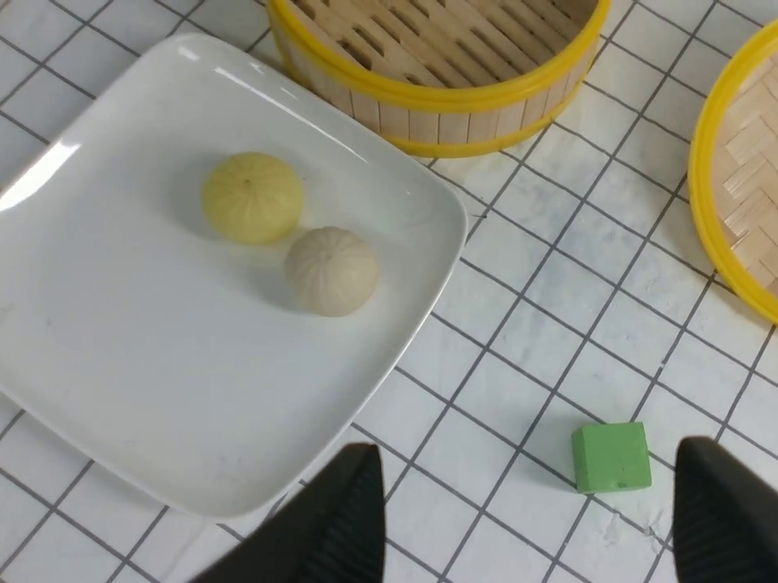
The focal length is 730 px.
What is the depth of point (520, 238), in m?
0.470
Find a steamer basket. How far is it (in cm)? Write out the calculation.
Location: (455, 74)
Edge pixels: (293, 78), (582, 78)
Span in pixels = 582 - 293 = 289 px
Physical span ≈ 18.6 cm
Depth = focal length · physical span / span in pixels = 730 · 18.6 / 289 = 47.0 cm
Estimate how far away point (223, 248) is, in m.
0.443
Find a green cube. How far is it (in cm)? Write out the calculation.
Location: (609, 446)
Edge pixels: (608, 425), (614, 491)
Span in pixels = √((614 - 608)² + (491 - 425)²) = 66 px
Physical span ≈ 3.4 cm
Depth = focal length · physical span / span in pixels = 730 · 3.4 / 66 = 37.6 cm
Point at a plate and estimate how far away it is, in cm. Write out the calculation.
Location: (138, 330)
Edge pixels: (72, 444), (321, 101)
Span in pixels = √((321 - 72)² + (444 - 101)²) = 424 px
Physical span ≈ 24.3 cm
Depth = focal length · physical span / span in pixels = 730 · 24.3 / 424 = 41.8 cm
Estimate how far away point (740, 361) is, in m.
0.456
